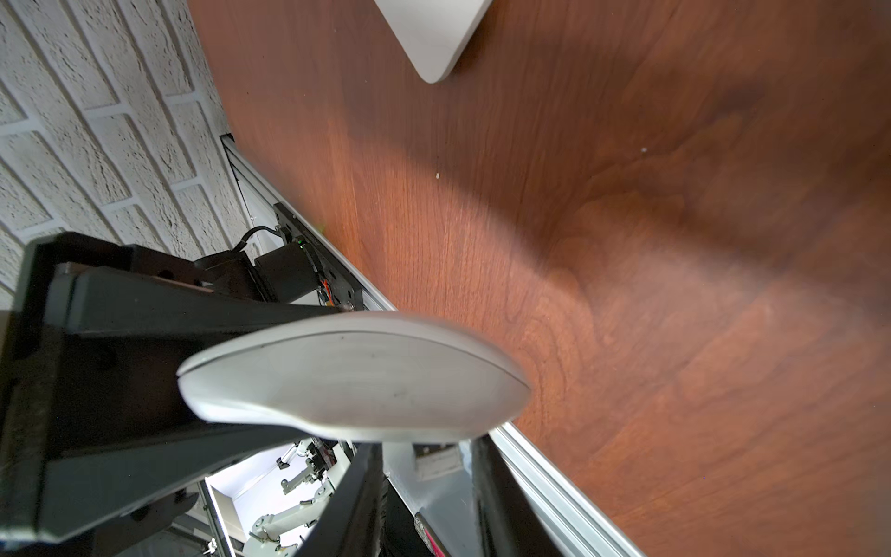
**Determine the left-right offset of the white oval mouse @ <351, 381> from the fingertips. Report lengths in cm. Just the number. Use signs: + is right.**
-2.2

